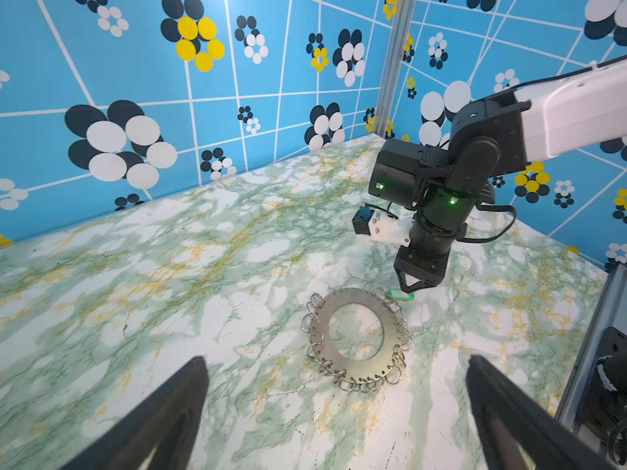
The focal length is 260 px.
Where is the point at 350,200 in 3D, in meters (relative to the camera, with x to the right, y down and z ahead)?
(0.093, -0.079, 0.630)

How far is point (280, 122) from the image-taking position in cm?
66.8

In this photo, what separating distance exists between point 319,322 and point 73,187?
1.600ft

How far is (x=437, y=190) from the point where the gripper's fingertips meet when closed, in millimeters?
251

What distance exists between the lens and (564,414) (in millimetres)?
346

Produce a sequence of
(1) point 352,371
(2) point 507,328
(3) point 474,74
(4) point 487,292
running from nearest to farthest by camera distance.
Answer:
(1) point 352,371 < (2) point 507,328 < (4) point 487,292 < (3) point 474,74

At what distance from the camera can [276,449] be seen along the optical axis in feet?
1.028

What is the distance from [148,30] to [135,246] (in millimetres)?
336

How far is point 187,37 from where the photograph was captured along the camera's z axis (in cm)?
45.8

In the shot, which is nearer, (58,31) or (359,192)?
(58,31)

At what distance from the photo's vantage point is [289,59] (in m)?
0.590

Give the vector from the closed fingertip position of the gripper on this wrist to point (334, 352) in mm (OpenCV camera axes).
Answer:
(26, 113, 289)

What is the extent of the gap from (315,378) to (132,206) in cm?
48.9

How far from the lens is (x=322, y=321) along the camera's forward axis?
41.8 centimetres

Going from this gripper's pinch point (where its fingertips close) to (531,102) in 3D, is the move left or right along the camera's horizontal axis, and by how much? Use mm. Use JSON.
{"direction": "right", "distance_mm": 180}

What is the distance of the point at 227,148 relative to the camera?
622mm

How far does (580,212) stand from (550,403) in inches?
17.91

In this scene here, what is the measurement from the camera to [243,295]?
44.1 cm

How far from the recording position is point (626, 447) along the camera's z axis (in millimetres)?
318

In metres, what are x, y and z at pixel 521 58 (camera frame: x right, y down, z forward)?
(0.477, -0.379, 0.549)

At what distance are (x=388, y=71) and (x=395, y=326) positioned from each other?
0.723m

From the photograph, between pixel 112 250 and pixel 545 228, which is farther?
pixel 545 228

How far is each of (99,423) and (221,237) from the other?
0.285m

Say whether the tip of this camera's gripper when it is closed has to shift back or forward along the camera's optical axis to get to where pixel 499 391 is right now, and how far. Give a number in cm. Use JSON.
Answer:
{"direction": "back", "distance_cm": 2.2}

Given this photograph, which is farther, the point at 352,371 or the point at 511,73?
the point at 511,73

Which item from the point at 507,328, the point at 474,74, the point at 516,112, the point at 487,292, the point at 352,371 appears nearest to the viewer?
the point at 516,112

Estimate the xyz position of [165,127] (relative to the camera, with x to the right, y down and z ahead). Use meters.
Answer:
(-0.283, -0.196, 0.520)
